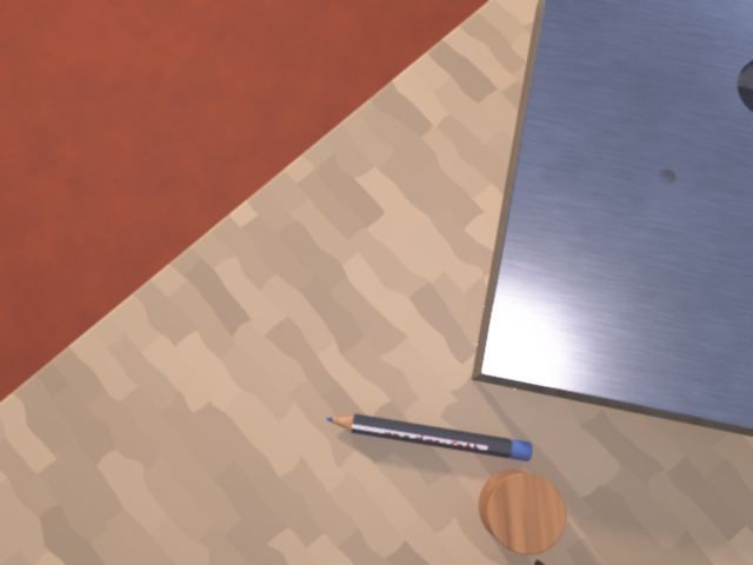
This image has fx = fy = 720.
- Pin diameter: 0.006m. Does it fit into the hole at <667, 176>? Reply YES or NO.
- YES.
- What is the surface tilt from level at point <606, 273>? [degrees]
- Approximately 0°.
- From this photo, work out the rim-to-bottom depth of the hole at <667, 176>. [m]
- Approximately 0.003m.
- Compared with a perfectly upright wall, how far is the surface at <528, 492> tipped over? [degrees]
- Approximately 90°.
